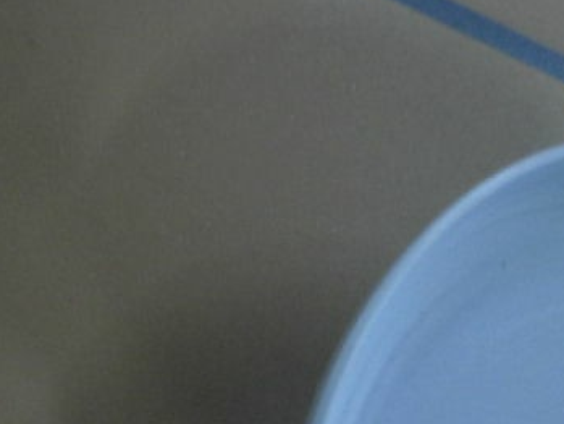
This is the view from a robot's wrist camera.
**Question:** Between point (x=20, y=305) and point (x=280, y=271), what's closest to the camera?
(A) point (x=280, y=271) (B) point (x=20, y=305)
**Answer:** (B) point (x=20, y=305)

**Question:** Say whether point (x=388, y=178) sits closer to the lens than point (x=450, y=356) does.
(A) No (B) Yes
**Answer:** (A) No

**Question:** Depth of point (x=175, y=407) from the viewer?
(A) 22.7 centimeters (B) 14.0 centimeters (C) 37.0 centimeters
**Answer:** (A) 22.7 centimeters

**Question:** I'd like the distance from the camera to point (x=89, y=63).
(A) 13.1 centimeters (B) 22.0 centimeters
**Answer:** (B) 22.0 centimeters

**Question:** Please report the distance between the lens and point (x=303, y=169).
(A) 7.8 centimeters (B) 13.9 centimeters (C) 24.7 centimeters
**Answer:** (C) 24.7 centimeters

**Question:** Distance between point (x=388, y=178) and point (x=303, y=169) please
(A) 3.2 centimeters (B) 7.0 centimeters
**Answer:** (A) 3.2 centimeters

